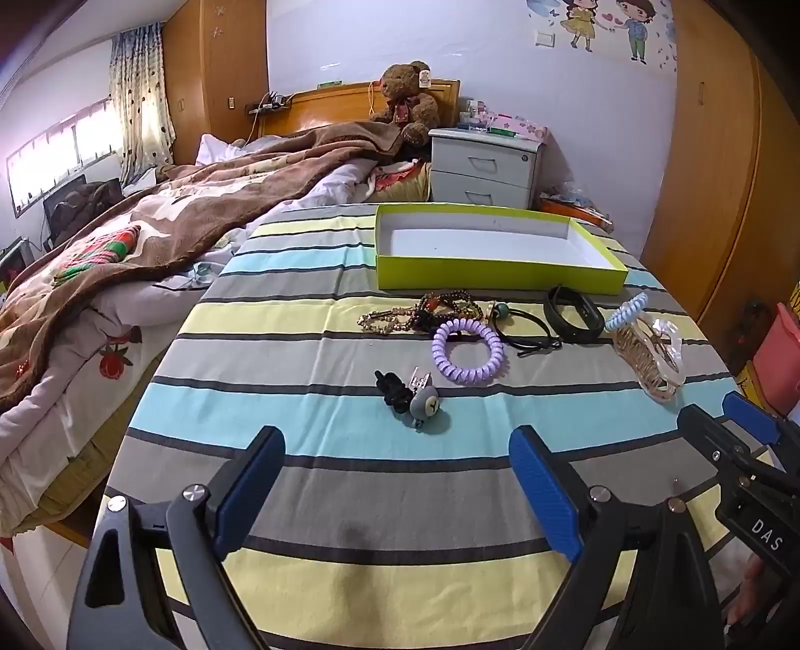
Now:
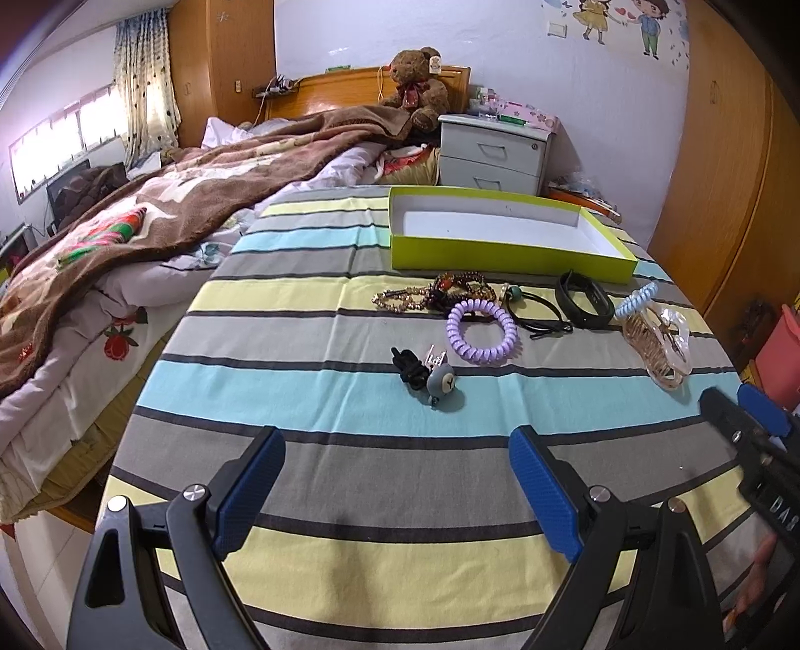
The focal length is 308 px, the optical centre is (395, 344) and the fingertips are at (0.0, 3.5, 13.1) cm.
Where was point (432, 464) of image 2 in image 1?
[416, 487]
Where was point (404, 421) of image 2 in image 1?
[388, 444]
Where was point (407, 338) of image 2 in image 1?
[392, 360]
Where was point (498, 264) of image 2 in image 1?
[486, 281]
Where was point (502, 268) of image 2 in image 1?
[490, 285]
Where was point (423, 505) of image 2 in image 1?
[406, 528]
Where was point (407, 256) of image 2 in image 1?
[393, 276]
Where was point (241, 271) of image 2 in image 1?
[230, 293]
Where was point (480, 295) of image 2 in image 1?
[467, 314]
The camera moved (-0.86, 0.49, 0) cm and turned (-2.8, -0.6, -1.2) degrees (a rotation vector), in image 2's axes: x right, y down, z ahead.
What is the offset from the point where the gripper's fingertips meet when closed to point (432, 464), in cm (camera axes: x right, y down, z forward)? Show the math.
Same point in image 1: (416, 487)
Lens distortion: too large to triangulate
Depth by eye ≈ 15.3 cm
Right of the camera ≈ 1.9 cm
Down from the camera ≈ 6.3 cm
Offset = (right, down, depth) − fingertips = (1.9, 6.3, 15.3) − (0.0, 3.5, 13.1) = (1.9, 2.8, 2.2) cm
Would closing now pinch that exact spot? no
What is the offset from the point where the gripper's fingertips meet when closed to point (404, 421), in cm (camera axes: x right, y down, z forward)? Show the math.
Same point in image 1: (388, 444)
Lens distortion: small
Without the rotation = (388, 444) rotated by (2.8, 0.6, 1.2) degrees = (389, 427)
Disparity in x = 389 − 404 = -15 px
Pixels from centre = 389 − 395 = -6 px
Depth = (focal length × move right − pixels from centre × move ahead) / disparity = (308 × (-0.86) − (-6) × 0) / (-15) = (-264.88 − 0) / (-15) = -264.88 / (-15) = 17.7 cm
Right of the camera = (x − centre x) × depth / focal length = (404 − 395) × 17.7 / 308 = 0.5 cm
Down from the camera = (y − centre y) × depth / focal length = (421 − 344) × 17.7 / 308 = 4.4 cm
Offset = (right, down, depth) − fingertips = (0.5, 4.4, 17.7) − (0.0, 3.5, 13.1) = (0.5, 0.9, 4.6) cm
Would closing now pinch that exact spot? no
